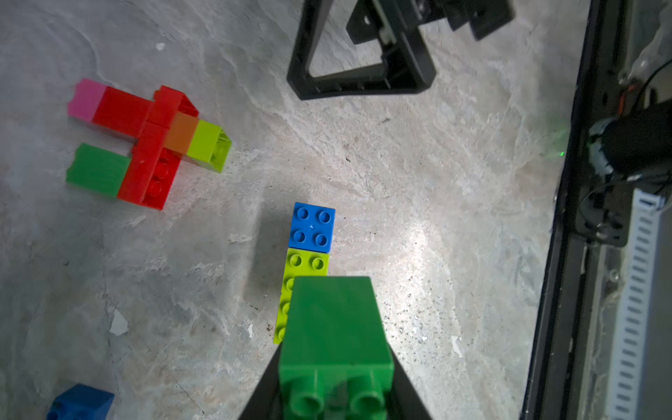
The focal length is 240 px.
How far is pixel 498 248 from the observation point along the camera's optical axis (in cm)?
25.7

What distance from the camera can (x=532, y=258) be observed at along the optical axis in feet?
0.86

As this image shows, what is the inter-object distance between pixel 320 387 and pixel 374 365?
0.01 m

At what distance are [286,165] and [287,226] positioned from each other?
0.06 m

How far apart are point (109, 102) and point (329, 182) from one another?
0.19 m

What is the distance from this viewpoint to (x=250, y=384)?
8.42 inches

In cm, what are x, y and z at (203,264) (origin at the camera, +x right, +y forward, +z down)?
(-11.9, 21.8, 4.3)

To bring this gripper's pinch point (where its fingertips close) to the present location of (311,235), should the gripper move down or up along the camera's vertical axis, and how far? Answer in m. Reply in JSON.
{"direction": "up", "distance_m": 0.035}

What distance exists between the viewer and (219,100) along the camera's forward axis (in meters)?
0.23

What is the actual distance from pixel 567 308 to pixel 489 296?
0.09 meters

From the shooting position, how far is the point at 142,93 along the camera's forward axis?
22.5 cm

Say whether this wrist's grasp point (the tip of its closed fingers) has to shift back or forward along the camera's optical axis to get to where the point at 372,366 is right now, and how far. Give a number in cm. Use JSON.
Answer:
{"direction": "back", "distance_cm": 3.3}

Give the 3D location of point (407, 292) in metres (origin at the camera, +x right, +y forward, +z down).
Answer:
(0.077, 0.240, 0.074)

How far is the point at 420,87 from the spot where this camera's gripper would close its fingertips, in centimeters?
11.0

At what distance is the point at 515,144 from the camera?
0.890 feet

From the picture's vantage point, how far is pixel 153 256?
214 millimetres

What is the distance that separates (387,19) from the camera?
96 millimetres

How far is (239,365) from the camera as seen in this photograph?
0.703 ft

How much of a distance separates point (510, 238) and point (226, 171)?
0.31m

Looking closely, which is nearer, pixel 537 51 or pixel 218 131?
pixel 218 131

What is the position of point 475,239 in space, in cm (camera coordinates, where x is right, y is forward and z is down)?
(15.6, 25.4, 2.6)

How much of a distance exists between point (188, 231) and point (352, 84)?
0.622ft

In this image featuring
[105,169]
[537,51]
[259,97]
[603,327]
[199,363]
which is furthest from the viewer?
[537,51]

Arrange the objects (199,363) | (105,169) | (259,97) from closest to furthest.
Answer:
(105,169)
(199,363)
(259,97)

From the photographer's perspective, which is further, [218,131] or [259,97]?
[259,97]

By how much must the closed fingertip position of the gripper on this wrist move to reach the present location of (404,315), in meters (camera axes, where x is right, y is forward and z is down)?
(0.073, 0.142, 0.045)

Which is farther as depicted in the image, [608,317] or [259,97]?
[608,317]
